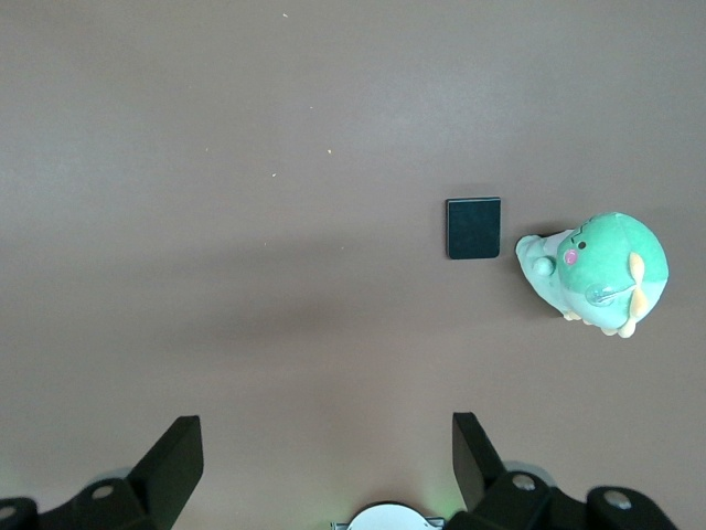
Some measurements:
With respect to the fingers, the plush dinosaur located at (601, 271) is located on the right.
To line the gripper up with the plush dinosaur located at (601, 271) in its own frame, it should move 10 in to the right and 1 in up.
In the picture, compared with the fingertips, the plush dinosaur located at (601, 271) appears higher.
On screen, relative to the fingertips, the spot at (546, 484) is lower.
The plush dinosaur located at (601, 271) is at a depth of 17 in.
